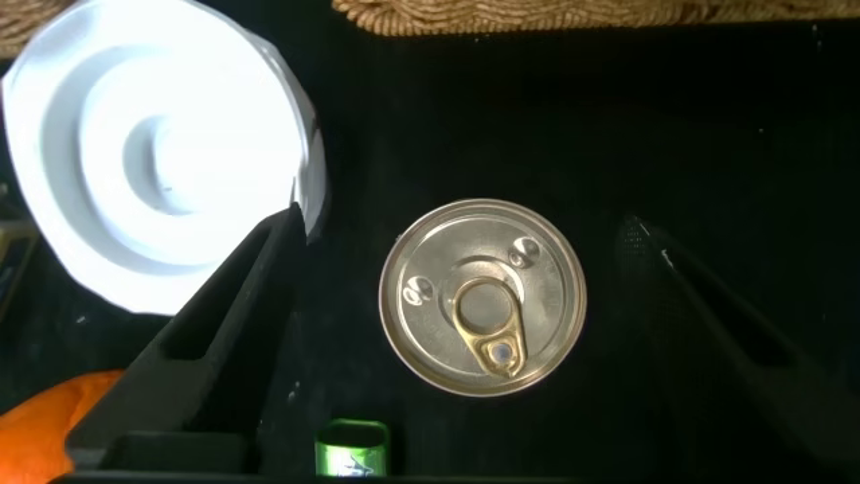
I'm wondering whether the small tin at (481, 284) is less wide than 10cm.
Options: No | Yes
Yes
Report the depth value at the small tin at (481, 284).
Options: 13.9cm | 25.2cm
13.9cm
